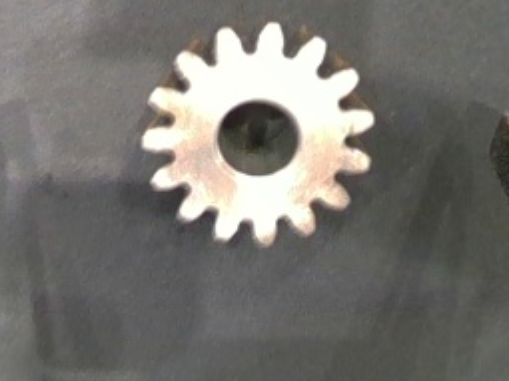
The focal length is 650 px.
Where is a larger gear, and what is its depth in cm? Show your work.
Position in the image: (260, 76)
Edge pixels: (246, 219), (272, 24)
Size in pixels = sqrt((272 - 246)**2 + (219 - 24)**2) = 197 px
Actual size ~ 3.7 cm
Depth = focal length * actual size / size in pixels = 650 * 3.7 / 197 = 12.2 cm
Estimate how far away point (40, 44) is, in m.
0.144
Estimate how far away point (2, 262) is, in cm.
16.1
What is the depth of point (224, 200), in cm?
12.4
